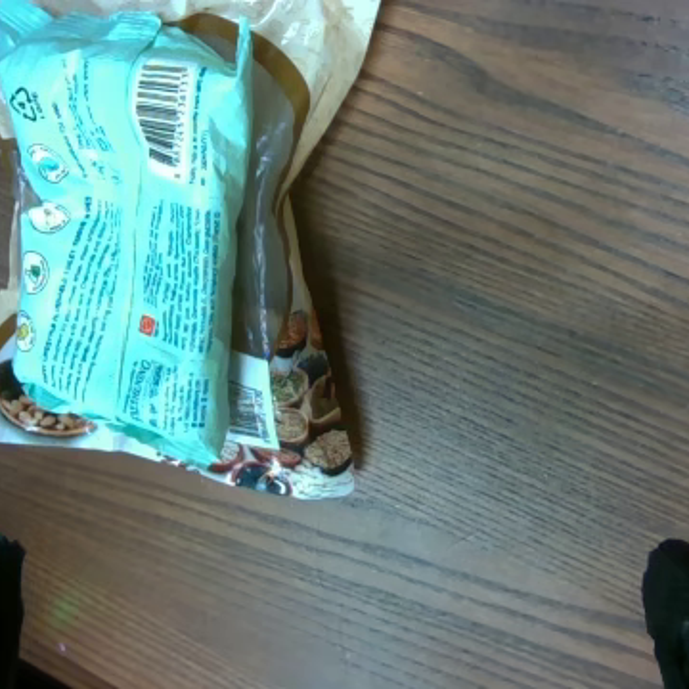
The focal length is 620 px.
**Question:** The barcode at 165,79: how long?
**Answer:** 2.3 centimeters

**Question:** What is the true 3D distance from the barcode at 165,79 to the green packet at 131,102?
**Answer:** 1.1 centimeters

